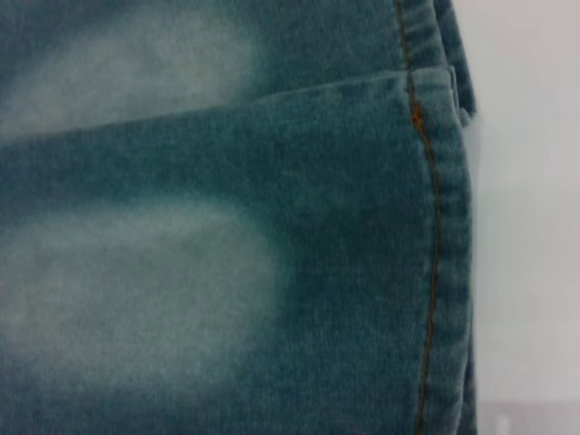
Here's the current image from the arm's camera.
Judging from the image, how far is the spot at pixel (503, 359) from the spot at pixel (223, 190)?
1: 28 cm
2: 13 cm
2: 13 cm
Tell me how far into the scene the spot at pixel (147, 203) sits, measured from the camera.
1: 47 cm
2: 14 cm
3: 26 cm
3: 26 cm
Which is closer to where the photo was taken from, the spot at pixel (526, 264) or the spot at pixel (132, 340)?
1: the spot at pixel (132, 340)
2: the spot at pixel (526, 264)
2: the spot at pixel (526, 264)
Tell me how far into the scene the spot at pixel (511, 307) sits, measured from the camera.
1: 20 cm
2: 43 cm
1: 20 cm
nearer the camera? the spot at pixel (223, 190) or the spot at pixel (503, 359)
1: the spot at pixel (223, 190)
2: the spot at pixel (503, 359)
2: the spot at pixel (503, 359)
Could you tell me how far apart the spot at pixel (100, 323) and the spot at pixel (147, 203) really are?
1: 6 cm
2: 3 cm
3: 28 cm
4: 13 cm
1: 6 cm
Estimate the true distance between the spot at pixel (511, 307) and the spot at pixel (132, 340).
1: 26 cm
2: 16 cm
2: 16 cm
